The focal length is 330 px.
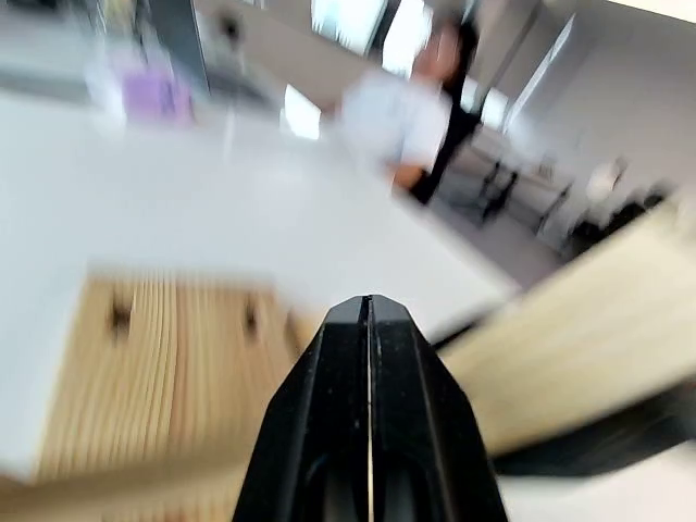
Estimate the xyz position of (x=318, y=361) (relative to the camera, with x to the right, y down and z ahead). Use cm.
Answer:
(-0.8, 1.6, 6.6)

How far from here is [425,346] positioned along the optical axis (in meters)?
0.070

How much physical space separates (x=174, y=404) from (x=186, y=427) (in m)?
0.019

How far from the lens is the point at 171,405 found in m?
0.225

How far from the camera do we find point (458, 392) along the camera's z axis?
2.45 inches

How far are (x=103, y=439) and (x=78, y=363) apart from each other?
0.201ft

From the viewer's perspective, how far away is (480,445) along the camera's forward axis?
0.056 metres

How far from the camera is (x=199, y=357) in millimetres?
261

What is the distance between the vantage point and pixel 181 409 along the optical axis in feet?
0.740

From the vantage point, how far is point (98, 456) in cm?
18.7

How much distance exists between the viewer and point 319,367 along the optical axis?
0.065m

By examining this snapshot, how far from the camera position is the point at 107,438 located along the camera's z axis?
19.5 cm

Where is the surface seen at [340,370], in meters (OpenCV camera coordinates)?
(-0.004, 0.017, 0.063)

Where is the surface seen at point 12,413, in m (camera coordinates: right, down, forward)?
(-0.217, 0.082, 0.202)

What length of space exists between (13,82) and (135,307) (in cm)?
63.9
